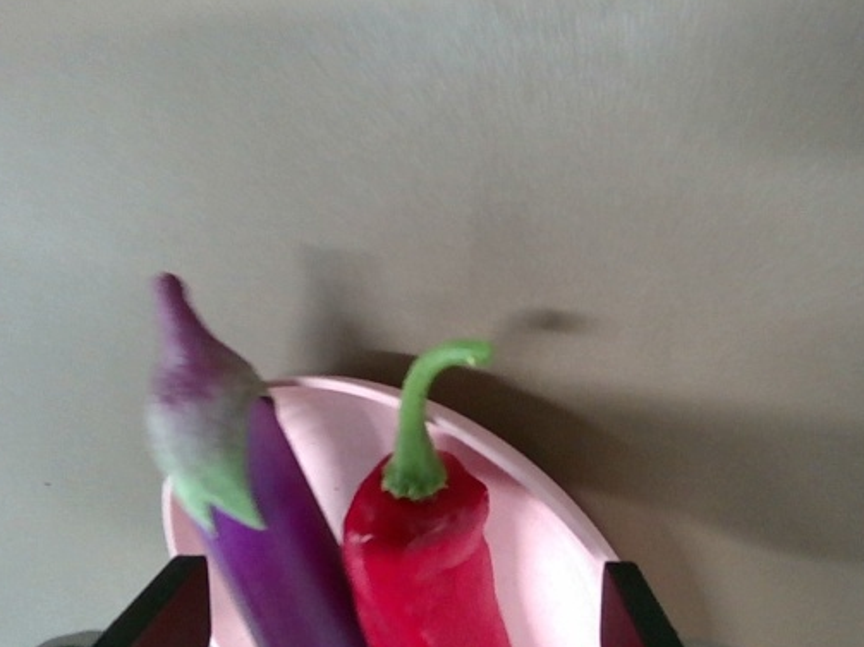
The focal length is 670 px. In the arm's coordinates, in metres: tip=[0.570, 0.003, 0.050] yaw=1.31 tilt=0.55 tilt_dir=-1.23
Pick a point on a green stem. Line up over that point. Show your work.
Green stem: pixel (414, 474)
Going straight down, the gripper lands at: (432, 566)
Gap right in the picture ~ -0.006 m
Gap up in the picture ~ 0.024 m
Picture right, in the arm's axes = (cos(yaw), sin(yaw)) = (cos(1.31), sin(1.31)) = (0.258, 0.966)
Picture up, in the arm's axes = (-sin(yaw), cos(yaw)) = (-0.966, 0.258)
Move = gap right * picture right + gap up * picture up = -0.006 * (0.258, 0.966) + 0.024 * (-0.966, 0.258) = (-0.025, 0.000) m
Target = tip + move = (0.570, 0.003) + (-0.025, 0.000) = (0.545, 0.003) m
Distance to move = sqrt((-0.025)**2 + 0.000**2) = 0.025 m
Already lined up (within 0.02 m)? 0.025 >= 0.02, so no
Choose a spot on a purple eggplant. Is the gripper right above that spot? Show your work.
Purple eggplant: pixel (224, 453)
Going straight down, the gripper lands at: (432, 566)
Gap right in the picture ~ -0.054 m
Gap up in the picture ~ 0.028 m
Picture right, in the arm's axes = (cos(yaw), sin(yaw)) = (cos(1.31), sin(1.31)) = (0.258, 0.966)
Picture up, in the arm's axes = (-sin(yaw), cos(yaw)) = (-0.966, 0.258)
Move = gap right * picture right + gap up * picture up = -0.054 * (0.258, 0.966) + 0.028 * (-0.966, 0.258) = (-0.041, -0.045) m
Target = tip + move = (0.570, 0.003) + (-0.041, -0.045) = (0.529, -0.042) m
Distance to move = sqrt((-0.041)**2 + (-0.045)**2) = 0.061 m
Lined up (within 0.02 m)? 0.061 >= 0.02, so no
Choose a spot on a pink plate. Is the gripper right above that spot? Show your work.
Pink plate: pixel (548, 548)
Going straight down, the gripper lands at: (432, 566)
Gap right in the picture ~ 0.020 m
Gap up in the picture ~ -0.015 m (measured parallel to the ground, though from here the point appears above the landing spot)
Picture right, in the arm's axes = (cos(yaw), sin(yaw)) = (cos(1.31), sin(1.31)) = (0.258, 0.966)
Picture up, in the arm's axes = (-sin(yaw), cos(yaw)) = (-0.966, 0.258)
Move = gap right * picture right + gap up * picture up = 0.020 * (0.258, 0.966) + (-0.015) * (-0.966, 0.258) = (0.020, 0.015) m
Target = tip + move = (0.570, 0.003) + (0.020, 0.015) = (0.590, 0.018) m
Distance to move = sqrt(0.020**2 + 0.015**2) = 0.025 m
Lined up (within 0.02 m)? 0.025 >= 0.02, so no
